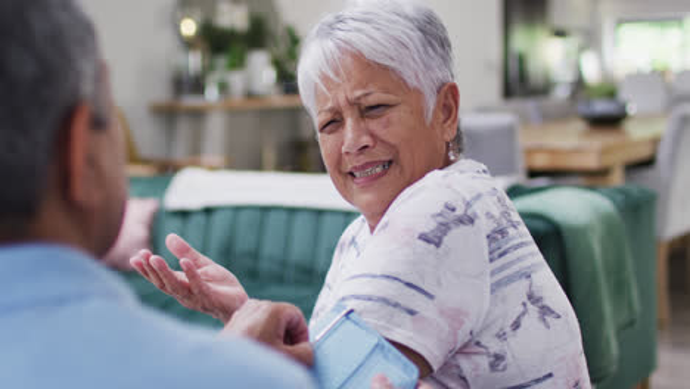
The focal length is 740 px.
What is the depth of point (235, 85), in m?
5.340
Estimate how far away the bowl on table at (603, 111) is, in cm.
439.8
